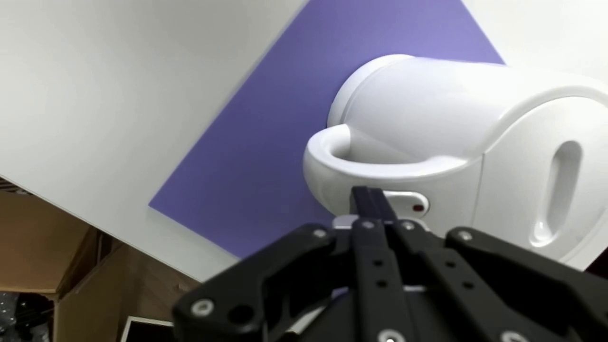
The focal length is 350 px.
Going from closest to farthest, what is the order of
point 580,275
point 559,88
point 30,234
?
point 580,275
point 559,88
point 30,234

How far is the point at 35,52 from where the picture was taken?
0.25m

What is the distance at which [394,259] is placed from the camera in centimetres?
10.0

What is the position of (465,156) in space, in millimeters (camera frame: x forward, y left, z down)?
(171, -78, -8)

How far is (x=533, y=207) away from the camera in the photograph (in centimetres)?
18.5

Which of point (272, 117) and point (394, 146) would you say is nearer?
point (394, 146)

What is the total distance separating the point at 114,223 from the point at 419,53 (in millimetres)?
321

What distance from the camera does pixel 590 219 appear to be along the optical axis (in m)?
0.20

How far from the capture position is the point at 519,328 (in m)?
0.07

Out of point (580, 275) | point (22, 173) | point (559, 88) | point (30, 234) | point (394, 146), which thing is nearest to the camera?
point (580, 275)

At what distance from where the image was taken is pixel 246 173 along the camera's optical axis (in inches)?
12.85

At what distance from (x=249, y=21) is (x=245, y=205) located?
0.16 meters

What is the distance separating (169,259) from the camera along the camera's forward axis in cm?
33.7

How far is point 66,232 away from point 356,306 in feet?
2.51

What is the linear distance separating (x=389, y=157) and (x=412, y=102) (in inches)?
1.52

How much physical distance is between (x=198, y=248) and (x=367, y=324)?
296 millimetres

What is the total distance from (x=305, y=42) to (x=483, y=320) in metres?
0.27

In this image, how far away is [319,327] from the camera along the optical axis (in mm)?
83

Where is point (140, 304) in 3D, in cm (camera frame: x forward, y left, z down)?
(113.6, 53.8, 43.0)

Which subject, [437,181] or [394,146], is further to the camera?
[394,146]

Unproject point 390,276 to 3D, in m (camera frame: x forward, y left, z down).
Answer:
(0.092, -0.022, 0.027)

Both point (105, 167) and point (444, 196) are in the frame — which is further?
point (105, 167)

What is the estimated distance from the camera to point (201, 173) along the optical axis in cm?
31.5
